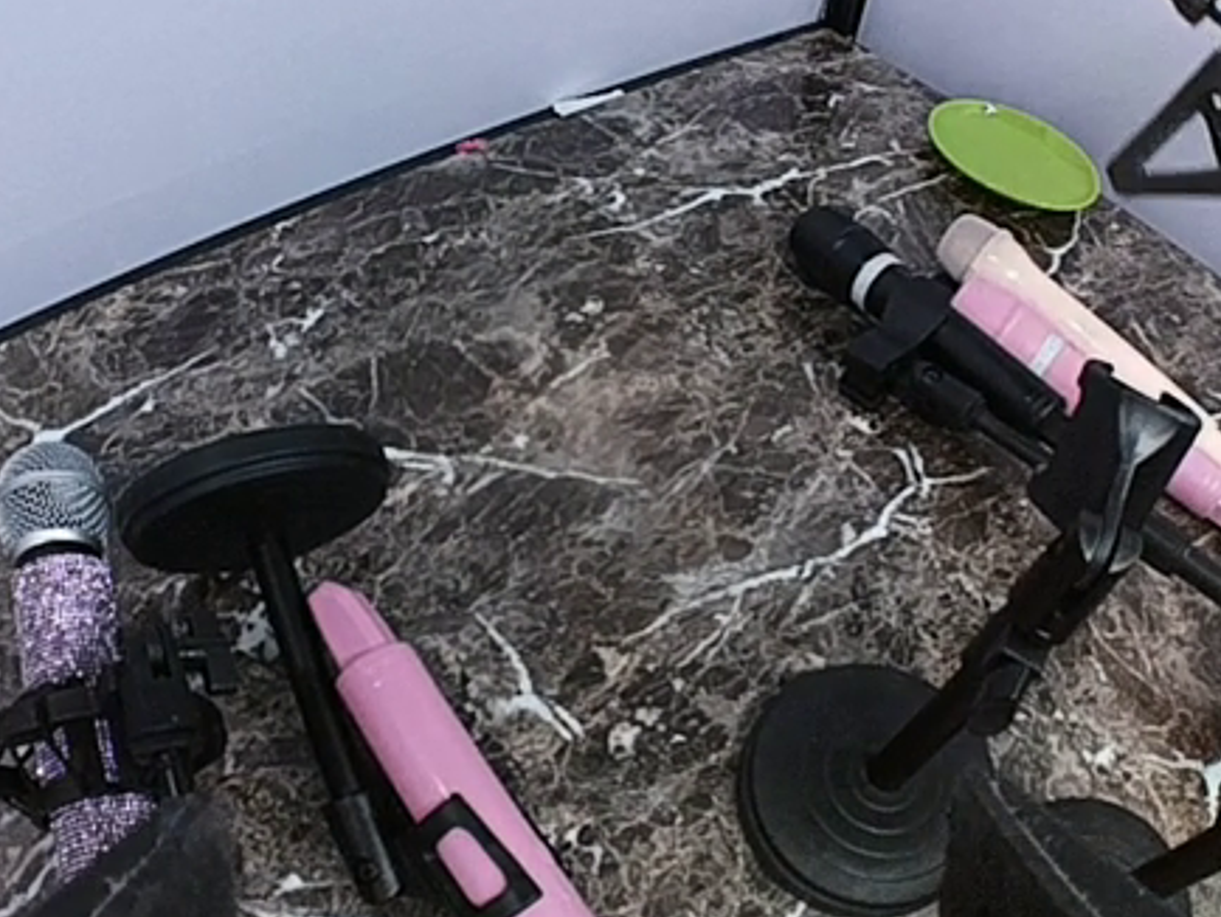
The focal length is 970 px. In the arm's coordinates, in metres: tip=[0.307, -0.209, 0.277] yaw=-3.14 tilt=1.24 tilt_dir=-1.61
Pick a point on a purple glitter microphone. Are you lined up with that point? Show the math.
Purple glitter microphone: pixel (49, 510)
Going straight down, the gripper lands: below the picture
Gap right in the picture ~ -0.183 m
Gap up in the picture ~ 0.162 m
Picture right, in the arm's axes = (cos(yaw), sin(yaw)) = (cos(-3.14), sin(-3.14)) = (-1.000, -0.002)
Picture up, in the arm's axes = (-sin(yaw), cos(yaw)) = (0.002, -1.000)
Move = gap right * picture right + gap up * picture up = -0.183 * (-1.000, -0.002) + 0.162 * (0.002, -1.000) = (0.183, -0.162) m
New position = tip + move = (0.307, -0.209) + (0.183, -0.162) = (0.490, -0.371) m
Length of the move = sqrt(0.183**2 + (-0.162)**2) = 0.244 m
Lined up (within 0.02 m)? 0.244 >= 0.02, so no
